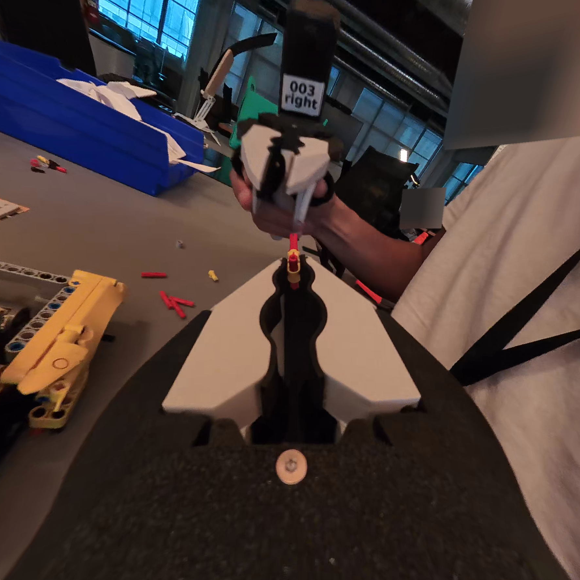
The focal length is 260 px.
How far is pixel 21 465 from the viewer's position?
13.3cm

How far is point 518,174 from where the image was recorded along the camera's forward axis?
258 mm

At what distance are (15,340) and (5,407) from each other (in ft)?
0.104

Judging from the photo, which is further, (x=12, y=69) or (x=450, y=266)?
(x=12, y=69)

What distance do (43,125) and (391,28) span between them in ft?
17.756

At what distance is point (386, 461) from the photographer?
0.050 metres

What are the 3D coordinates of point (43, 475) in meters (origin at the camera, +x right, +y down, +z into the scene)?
(-0.119, 0.090, 0.134)

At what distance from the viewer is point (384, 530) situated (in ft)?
0.140

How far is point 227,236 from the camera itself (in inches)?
17.38

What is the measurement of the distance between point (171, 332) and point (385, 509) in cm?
22.4

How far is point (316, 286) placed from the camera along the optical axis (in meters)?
0.109

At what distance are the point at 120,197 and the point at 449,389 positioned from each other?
1.515ft

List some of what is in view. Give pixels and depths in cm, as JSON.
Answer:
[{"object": "partly built yellow car model", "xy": [58, 347], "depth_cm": 13.7}, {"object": "small yellow connector", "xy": [293, 273], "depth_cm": 13.4}, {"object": "grey table", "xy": [104, 229], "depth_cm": 31.2}, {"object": "blue bin", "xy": [70, 117], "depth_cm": 37.6}]

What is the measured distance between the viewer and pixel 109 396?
17.4 cm

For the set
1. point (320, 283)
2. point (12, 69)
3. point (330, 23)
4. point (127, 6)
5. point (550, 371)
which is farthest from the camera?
point (127, 6)

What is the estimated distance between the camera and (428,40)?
3765mm

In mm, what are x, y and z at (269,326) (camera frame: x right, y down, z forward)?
(-7, 13, 97)

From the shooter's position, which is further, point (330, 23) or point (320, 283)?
point (330, 23)
